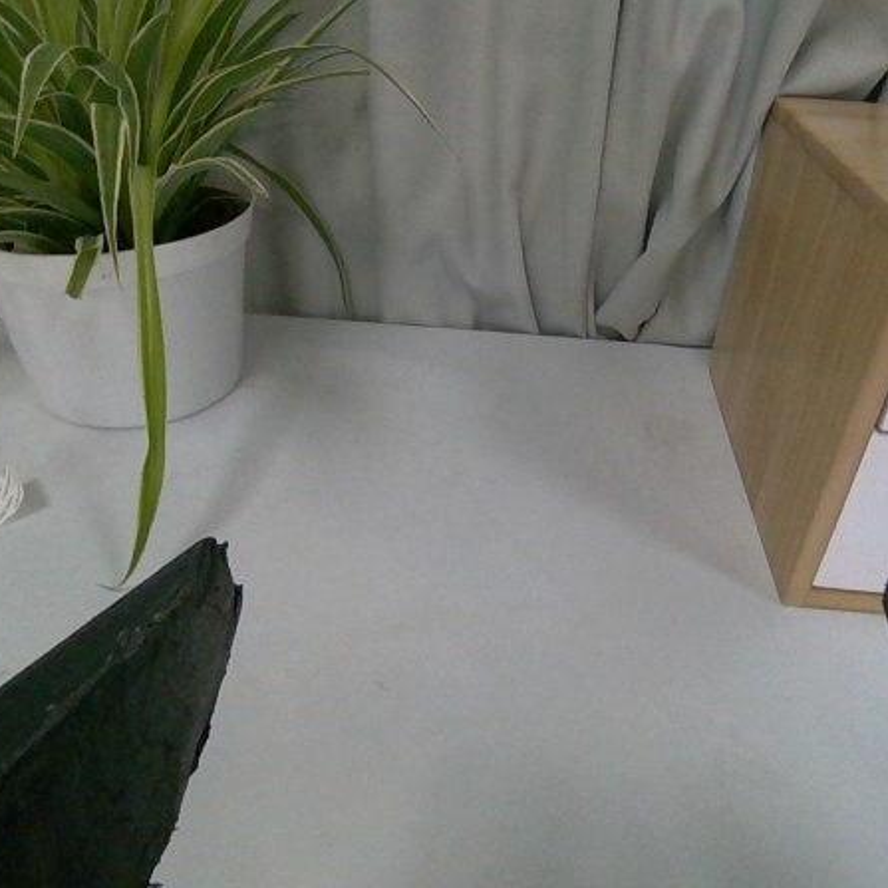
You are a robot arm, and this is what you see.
Measured left/right from the fingertips, the white pot at [74, 342] sits 24.8 centimetres left.
Measured from the camera, the white pot at [74, 342] is 46.6 centimetres away.
